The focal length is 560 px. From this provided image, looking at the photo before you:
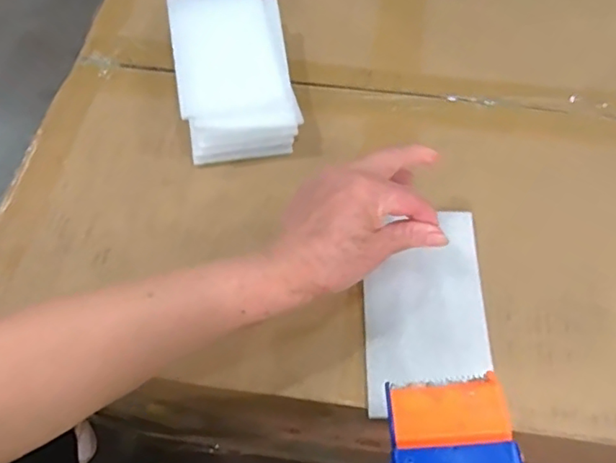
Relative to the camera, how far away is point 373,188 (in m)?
0.33

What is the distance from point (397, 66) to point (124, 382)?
1.158ft

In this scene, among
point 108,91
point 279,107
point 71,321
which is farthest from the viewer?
point 108,91

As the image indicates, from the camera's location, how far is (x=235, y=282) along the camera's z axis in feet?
0.99

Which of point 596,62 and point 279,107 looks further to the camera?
point 596,62

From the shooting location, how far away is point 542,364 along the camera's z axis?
1.208 ft

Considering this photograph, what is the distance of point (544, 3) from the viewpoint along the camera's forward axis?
1.770 feet

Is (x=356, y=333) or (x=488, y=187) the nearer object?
(x=356, y=333)

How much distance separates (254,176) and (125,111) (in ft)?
0.43

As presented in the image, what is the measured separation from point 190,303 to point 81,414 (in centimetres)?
8.0

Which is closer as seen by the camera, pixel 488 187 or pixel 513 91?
pixel 488 187

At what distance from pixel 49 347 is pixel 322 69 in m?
0.33

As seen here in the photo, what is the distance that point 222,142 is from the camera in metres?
0.43

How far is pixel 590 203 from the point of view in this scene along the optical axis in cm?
42.6

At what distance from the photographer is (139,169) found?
17.60 inches

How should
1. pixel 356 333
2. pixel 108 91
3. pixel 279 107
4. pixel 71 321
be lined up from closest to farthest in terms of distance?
pixel 71 321, pixel 356 333, pixel 279 107, pixel 108 91

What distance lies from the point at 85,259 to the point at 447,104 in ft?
1.03

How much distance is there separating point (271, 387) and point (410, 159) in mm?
170

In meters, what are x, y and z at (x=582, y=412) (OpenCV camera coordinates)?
(0.171, 0.112, 0.358)

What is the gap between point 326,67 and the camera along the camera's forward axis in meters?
0.50

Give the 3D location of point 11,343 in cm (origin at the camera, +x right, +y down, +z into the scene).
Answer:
(-13.8, 5.2, 26.5)

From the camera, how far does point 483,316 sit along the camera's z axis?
37.7 cm

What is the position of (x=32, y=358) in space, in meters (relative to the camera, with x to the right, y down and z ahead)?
(-0.129, 0.059, 0.266)
